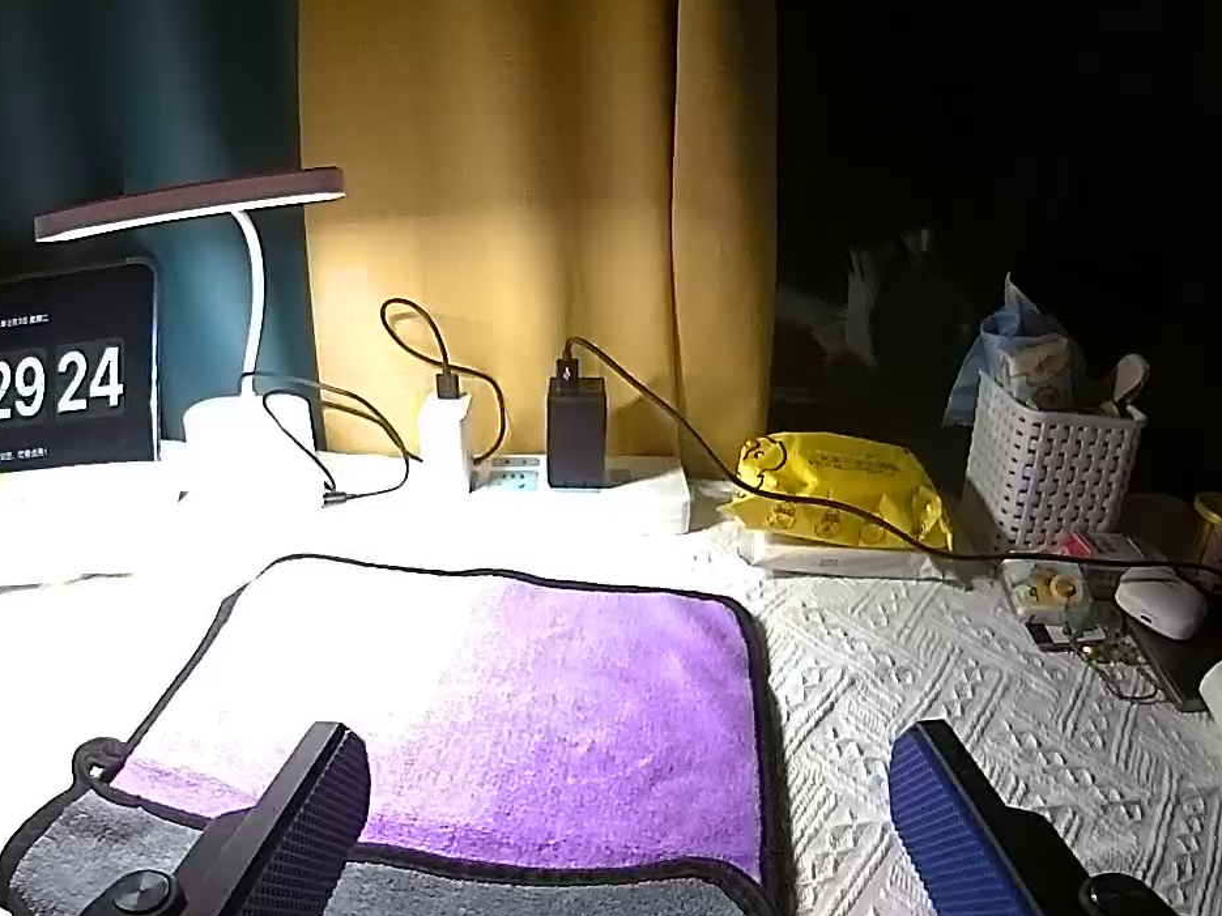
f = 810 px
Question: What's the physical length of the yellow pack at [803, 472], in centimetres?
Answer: Somewhere around 13.3 centimetres.

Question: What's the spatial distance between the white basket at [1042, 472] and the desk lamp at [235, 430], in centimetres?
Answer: Best guess: 53.4 centimetres.

